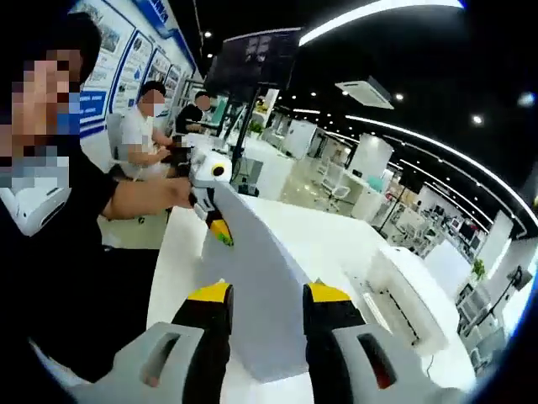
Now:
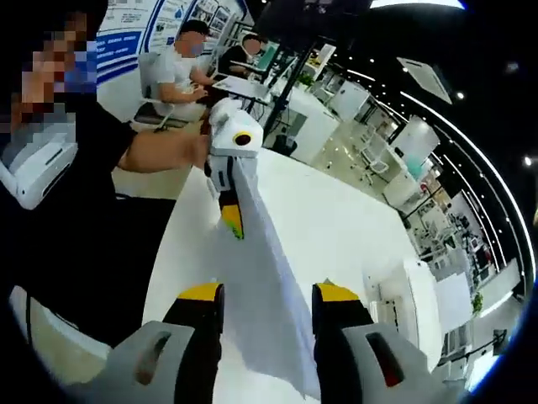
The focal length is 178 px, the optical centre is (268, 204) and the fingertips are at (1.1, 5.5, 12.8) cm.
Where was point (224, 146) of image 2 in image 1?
[204, 178]
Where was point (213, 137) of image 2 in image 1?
[195, 172]
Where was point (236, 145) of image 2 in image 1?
[213, 176]
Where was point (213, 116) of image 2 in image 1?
[193, 157]
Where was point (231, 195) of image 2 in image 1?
[217, 214]
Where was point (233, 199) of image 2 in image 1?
[219, 216]
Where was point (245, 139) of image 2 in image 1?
[219, 170]
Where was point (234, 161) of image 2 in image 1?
[214, 189]
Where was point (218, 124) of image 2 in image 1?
[197, 163]
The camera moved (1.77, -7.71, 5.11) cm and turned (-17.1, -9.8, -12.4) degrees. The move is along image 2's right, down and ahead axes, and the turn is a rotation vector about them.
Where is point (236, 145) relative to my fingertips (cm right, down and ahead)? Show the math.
Same point in image 1: (213, 176)
Lens distortion: small
Corrected for the turn = (213, 176) rotated by (17.1, 9.8, 12.4) degrees = (255, 110)
Shift in y = 110 - 145 = -35 px
Pixels from centre = 110 - 204 = -94 px
Depth = (focal length × move down - pixels from centre × move ahead) / shift = (178 × (-7.71) - (-94) × 5.11) / (-35) = (-1372.38 - (-480.34)) / (-35) = -892.04 / (-35) = 25.5 cm
Right of the camera ≈ -4.7 cm
Down from the camera ≈ -9.0 cm
Offset = (right, down, depth) - fingertips = (-4.7, -9.0, 25.5) - (1.1, 5.5, 12.8) = (-5.8, -14.5, 12.7) cm
Is that point where the fingertips would close? no
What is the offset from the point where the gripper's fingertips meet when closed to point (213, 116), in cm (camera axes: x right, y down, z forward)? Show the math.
Same point in image 1: (193, 157)
Lens distortion: too large to triangulate
Depth ≈ 22.5 cm
Right of the camera ≈ -7.8 cm
Down from the camera ≈ -12.7 cm
Offset = (right, down, depth) - fingertips = (-7.8, -12.7, 22.5) - (1.1, 5.5, 12.8) = (-8.9, -18.2, 9.7) cm
Is that point where the fingertips would close? no
